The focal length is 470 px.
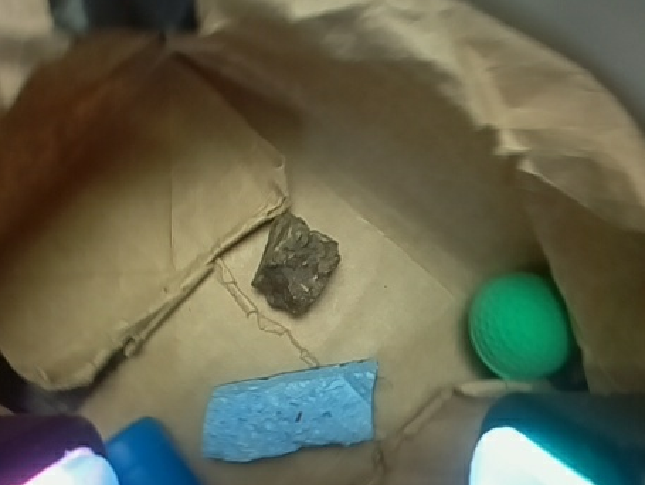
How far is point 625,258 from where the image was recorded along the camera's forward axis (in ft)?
0.408

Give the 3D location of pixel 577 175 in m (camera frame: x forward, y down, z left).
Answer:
(0.124, -0.017, -0.065)

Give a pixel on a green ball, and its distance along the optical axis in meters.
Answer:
(520, 326), 0.169 meters

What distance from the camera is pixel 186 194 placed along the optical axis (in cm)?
20.7

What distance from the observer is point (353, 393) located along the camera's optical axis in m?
0.176

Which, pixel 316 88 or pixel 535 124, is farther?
pixel 316 88

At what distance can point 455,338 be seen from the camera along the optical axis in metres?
0.202

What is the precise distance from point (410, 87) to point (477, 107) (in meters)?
0.020

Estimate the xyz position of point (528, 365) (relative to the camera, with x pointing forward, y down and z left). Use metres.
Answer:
(0.170, 0.044, -0.074)

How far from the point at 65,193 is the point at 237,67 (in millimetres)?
97

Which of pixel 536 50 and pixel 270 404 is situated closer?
pixel 536 50

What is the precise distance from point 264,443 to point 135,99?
162 mm

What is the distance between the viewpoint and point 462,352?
201 millimetres

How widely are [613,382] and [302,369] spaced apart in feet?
0.364

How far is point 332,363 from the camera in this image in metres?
0.198

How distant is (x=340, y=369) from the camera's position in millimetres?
183

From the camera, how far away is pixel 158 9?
4.71 inches

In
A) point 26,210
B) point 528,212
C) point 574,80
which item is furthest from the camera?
point 26,210

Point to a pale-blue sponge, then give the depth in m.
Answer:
[291,411], 0.172 m
